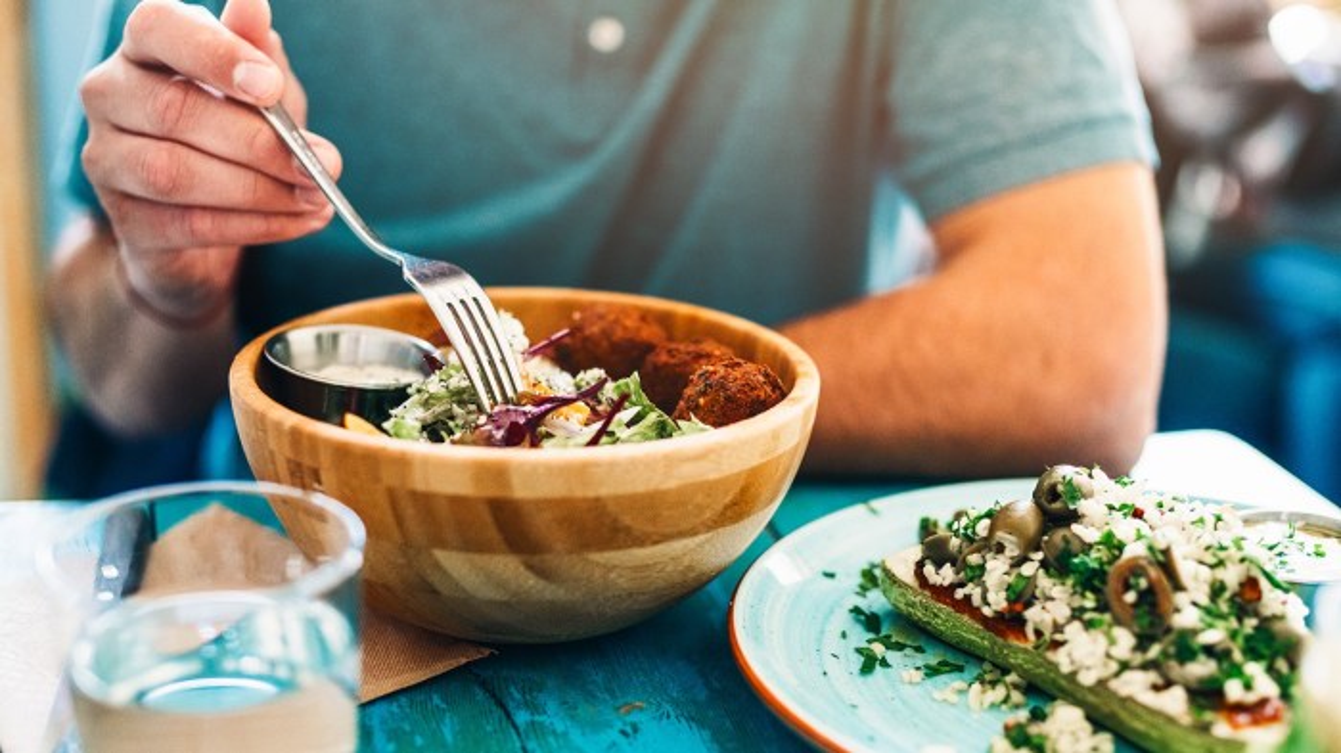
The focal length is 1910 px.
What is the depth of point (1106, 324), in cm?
93.6
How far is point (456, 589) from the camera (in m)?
0.63
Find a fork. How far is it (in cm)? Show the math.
Position in the image: (431, 284)
Opposite edges: (267, 108), (520, 391)
Apparent size = sqrt((520 - 267)**2 + (391 - 108)**2) = 380 px
Real size ~ 14.3 cm
Depth = focal length * real size / apparent size = 1910 * 14.3 / 380 = 71.9 cm
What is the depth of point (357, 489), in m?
0.61
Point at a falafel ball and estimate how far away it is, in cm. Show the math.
Position in the image: (728, 393)
Opposite edges: (675, 409), (780, 382)
Apparent size = sqrt((780 - 675)**2 + (409 - 382)**2) = 108 px
Real size ~ 3.8 cm
Depth = focal length * real size / apparent size = 1910 * 3.8 / 108 = 67.2 cm
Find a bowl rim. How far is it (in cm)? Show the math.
Position in the image: (499, 458)
Opposite edges: (234, 395), (815, 395)
Apparent size = 815 - 234 = 581 px
Real size ~ 19.5 cm
Depth = focal length * real size / apparent size = 1910 * 19.5 / 581 = 64.1 cm
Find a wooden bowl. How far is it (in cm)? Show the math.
Position in the image: (539, 501)
Opposite edges: (263, 478), (786, 489)
Apparent size = sqrt((786 - 263)**2 + (489 - 478)**2) = 523 px
Real size ~ 17.0 cm
Depth = focal length * real size / apparent size = 1910 * 17.0 / 523 = 62.1 cm
